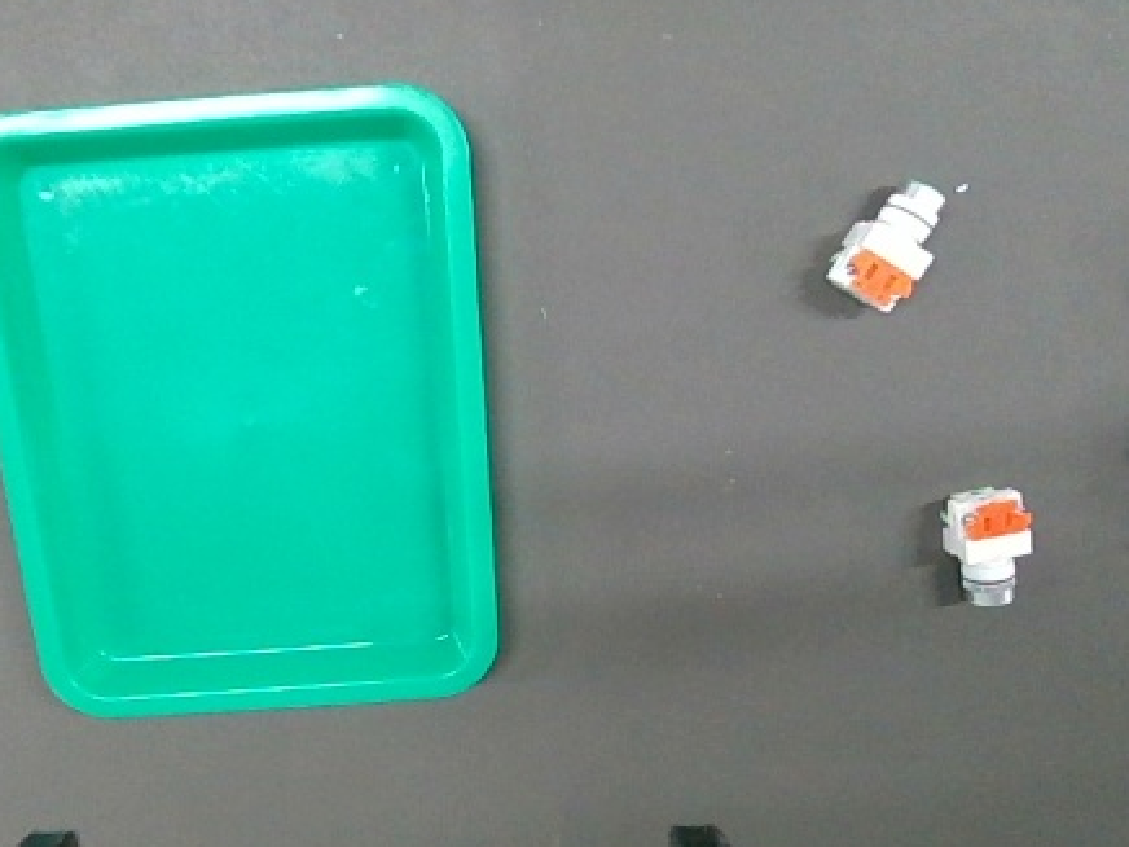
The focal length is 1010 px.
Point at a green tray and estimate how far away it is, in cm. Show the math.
Pixel: (229, 402)
Endpoints: (205, 100), (250, 710)
Apparent size = √((250 − 205)² + (710 − 100)²) = 612 px
Real size ≈ 33.2 cm
Distance from the camera = focal length × real size / apparent size = 1010 × 33.2 / 612 = 54.8 cm
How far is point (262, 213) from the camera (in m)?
0.533
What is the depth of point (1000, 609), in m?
0.599
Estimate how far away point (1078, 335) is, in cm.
55.3
